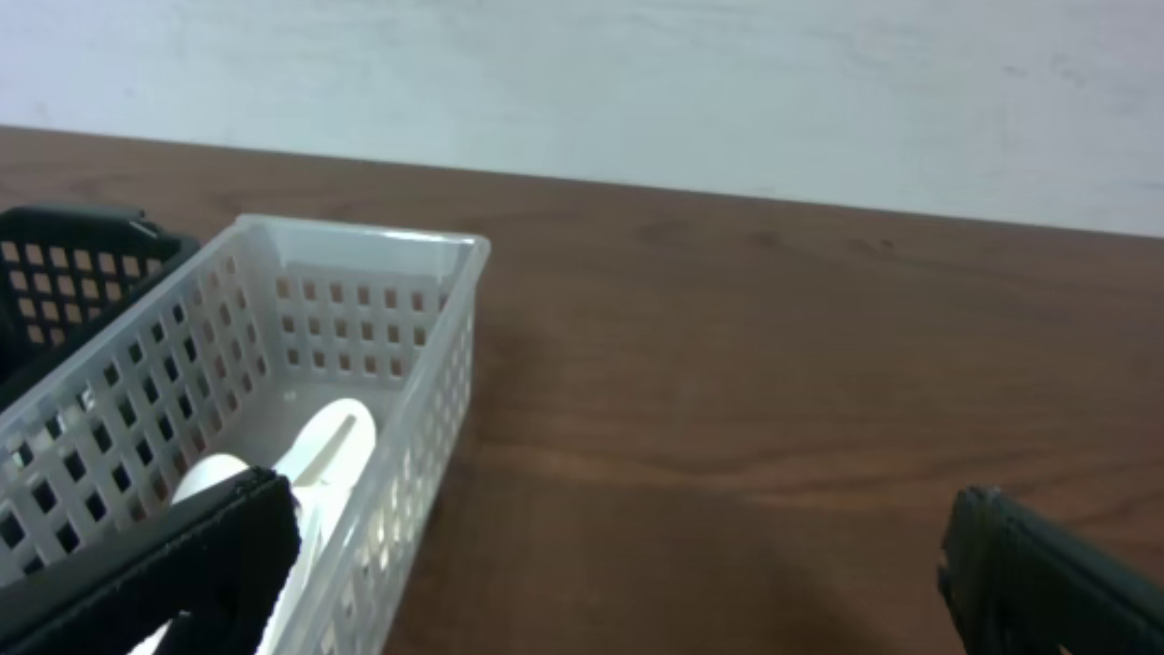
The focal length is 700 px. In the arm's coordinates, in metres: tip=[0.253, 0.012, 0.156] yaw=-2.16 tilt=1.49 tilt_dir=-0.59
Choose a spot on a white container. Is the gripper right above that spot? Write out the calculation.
White container: at (311, 313)
Where the gripper would land: below the picture
Error right in the picture ≈ -0.150 m
Error up in the picture ≈ 0.228 m
Picture right, in the arm's axes = (cos(yaw), sin(yaw)) = (cos(-2.16), sin(-2.16)) = (-0.556, -0.831)
Picture up, in the arm's axes = (-sin(yaw), cos(yaw)) = (0.831, -0.556)
Move = error right · picture right + error up · picture up = -0.150 · (-0.556, -0.831) + 0.228 · (0.831, -0.556) = (0.273, -0.002) m
Goal = tip + move = (0.253, 0.012) + (0.273, -0.002) = (0.526, 0.010) m
Distance to move = √(0.273² + (-0.002)²) = 0.273 m
Lined up (within 0.02 m)? 0.273 ≥ 0.02, so no
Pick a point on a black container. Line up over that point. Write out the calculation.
Black container: at (44, 270)
Where the gripper would land: below the picture
Error right in the picture ≈ -0.267 m
Error up in the picture ≈ 0.217 m
Picture right, in the arm's axes = (cos(yaw), sin(yaw)) = (cos(-2.16), sin(-2.16)) = (-0.556, -0.831)
Picture up, in the arm's axes = (-sin(yaw), cos(yaw)) = (0.831, -0.556)
Move = error right · picture right + error up · picture up = -0.267 · (-0.556, -0.831) + 0.217 · (0.831, -0.556) = (0.329, 0.101) m
Goal = tip + move = (0.253, 0.012) + (0.329, 0.101) = (0.582, 0.113) m
Distance to move = √(0.329² + 0.101²) = 0.344 m
Lined up to begin with (within 0.02 m)? 0.344 ≥ 0.02, so no
